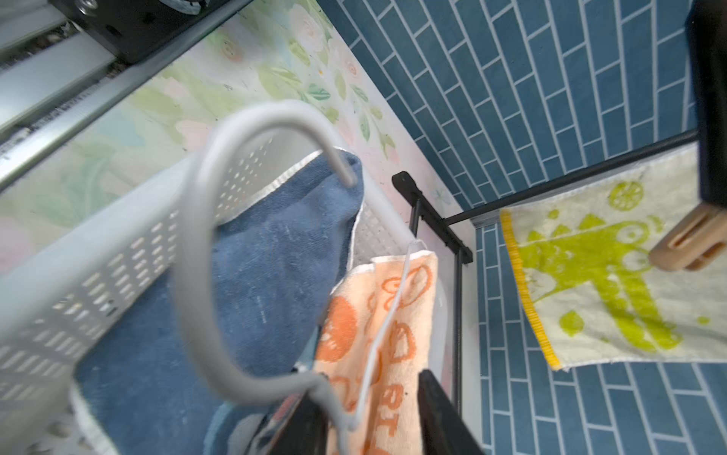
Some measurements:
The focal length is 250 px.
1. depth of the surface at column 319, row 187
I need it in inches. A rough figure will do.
Somewhere near 9 in.
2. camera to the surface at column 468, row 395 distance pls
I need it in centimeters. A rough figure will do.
Depth: 51 cm.
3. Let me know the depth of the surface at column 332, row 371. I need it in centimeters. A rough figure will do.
That's 18 cm.
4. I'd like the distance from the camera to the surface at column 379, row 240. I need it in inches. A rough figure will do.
Around 11 in.
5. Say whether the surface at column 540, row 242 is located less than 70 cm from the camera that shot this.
Yes
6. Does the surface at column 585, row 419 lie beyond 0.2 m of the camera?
Yes
